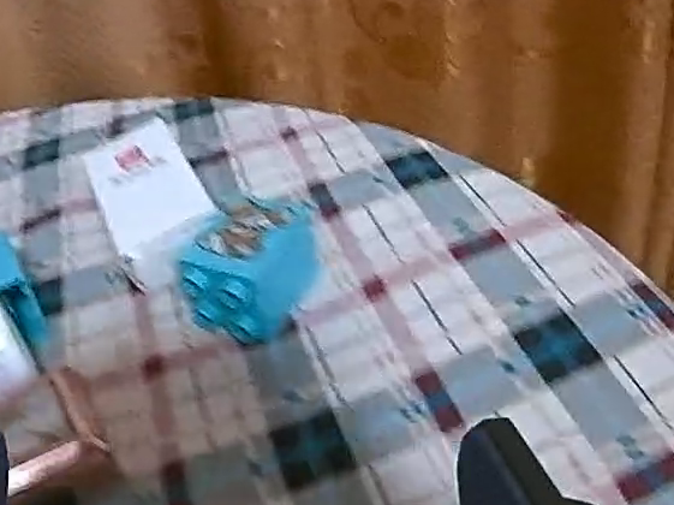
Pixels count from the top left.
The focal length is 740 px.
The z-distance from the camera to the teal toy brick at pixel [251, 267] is 9.3 inches.
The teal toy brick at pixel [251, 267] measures 1.7 inches across.
